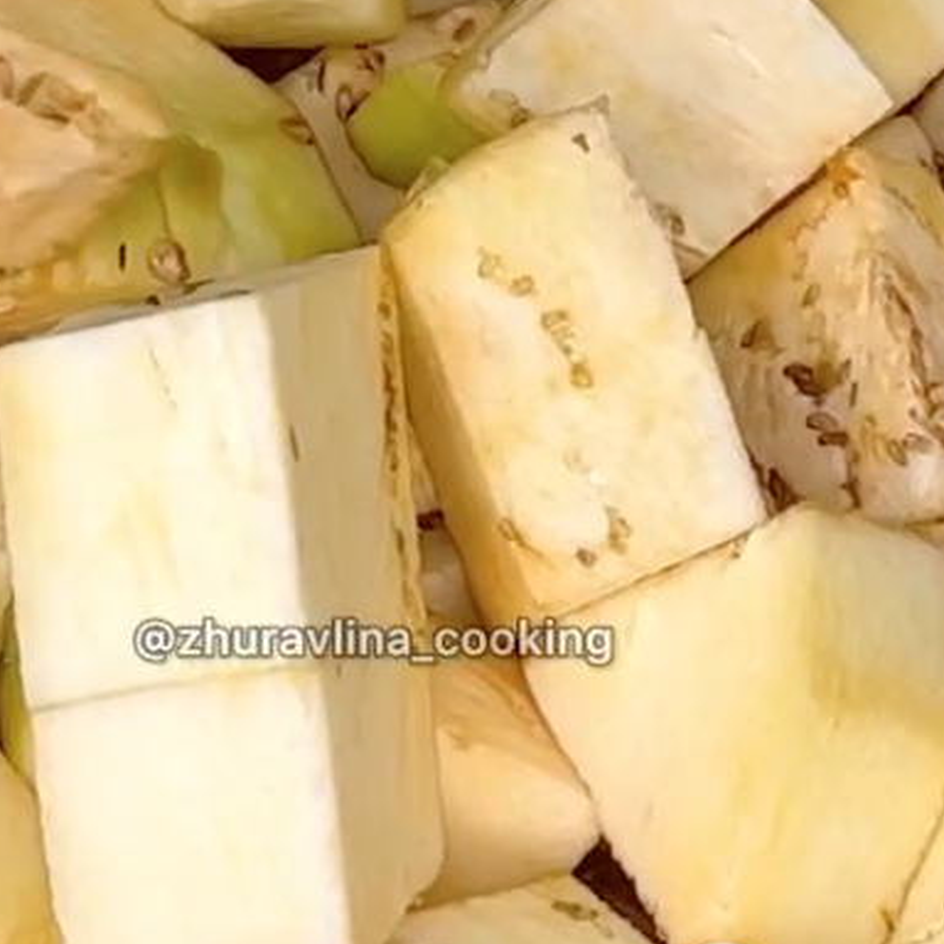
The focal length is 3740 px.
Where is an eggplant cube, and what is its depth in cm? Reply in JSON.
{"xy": [561, 374], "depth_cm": 23.4}
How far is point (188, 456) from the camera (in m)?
0.213
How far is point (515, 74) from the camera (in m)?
0.252
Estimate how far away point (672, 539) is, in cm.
23.1
